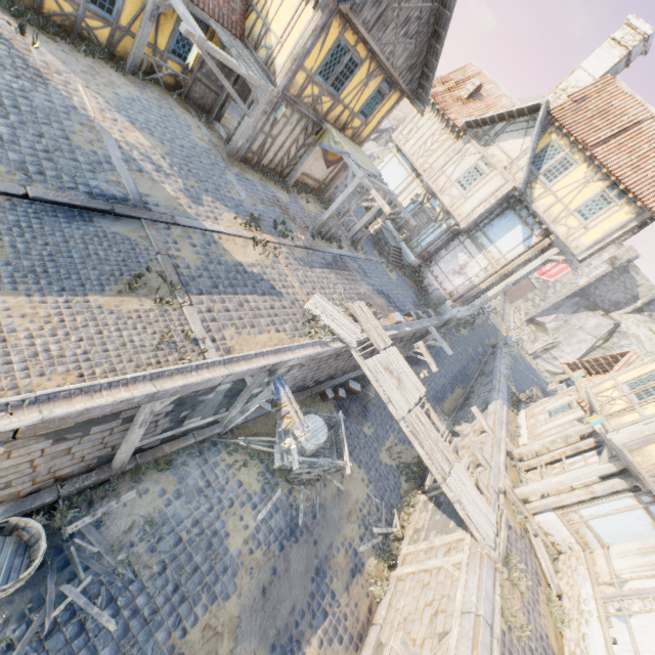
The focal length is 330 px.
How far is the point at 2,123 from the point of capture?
6535mm

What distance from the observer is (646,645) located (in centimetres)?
828

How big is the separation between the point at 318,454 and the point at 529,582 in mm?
6986

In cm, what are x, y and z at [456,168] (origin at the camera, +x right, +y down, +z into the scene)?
(714, -878, 1806)

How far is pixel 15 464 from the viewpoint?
16.5ft

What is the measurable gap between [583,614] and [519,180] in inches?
682

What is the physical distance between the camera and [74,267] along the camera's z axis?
5.85 m

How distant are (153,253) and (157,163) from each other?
3.72 metres

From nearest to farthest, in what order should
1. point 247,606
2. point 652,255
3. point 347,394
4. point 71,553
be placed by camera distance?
point 71,553 < point 247,606 < point 347,394 < point 652,255

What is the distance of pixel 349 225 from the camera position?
18000 millimetres

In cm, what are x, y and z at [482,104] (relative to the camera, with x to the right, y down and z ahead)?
(914, -1312, 1930)

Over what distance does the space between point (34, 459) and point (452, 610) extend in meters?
9.65

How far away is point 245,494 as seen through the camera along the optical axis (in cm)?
897

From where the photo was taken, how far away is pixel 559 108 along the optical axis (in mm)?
15438

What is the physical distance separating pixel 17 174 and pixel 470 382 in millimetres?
24453

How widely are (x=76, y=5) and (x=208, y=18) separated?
365cm

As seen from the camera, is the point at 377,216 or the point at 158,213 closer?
the point at 158,213

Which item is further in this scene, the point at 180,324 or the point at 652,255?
the point at 652,255

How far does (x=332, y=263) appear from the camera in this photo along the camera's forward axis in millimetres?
13492

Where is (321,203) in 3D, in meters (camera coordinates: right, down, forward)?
(-0.29, -6.33, 16.67)

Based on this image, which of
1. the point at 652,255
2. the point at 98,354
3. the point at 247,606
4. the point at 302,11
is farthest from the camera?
the point at 652,255

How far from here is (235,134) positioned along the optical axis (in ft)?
40.2

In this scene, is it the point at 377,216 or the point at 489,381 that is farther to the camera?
the point at 377,216
